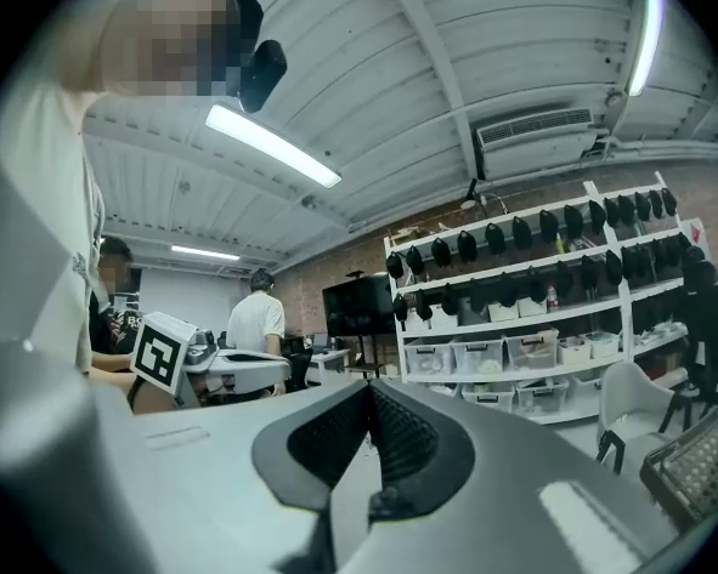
farther from camera: the spot at pixel column 355, row 322 or the spot at pixel column 304, row 152?
=> The spot at pixel column 355, row 322
What is the depth value of the spot at pixel column 263, row 256?
=> 3.75 m
Which has more distance from the camera: the spot at pixel column 425, row 214 or the spot at pixel column 473, row 245?
=> The spot at pixel column 425, row 214
camera to the spot at pixel column 372, row 348 distance pls
=> 2.41 m
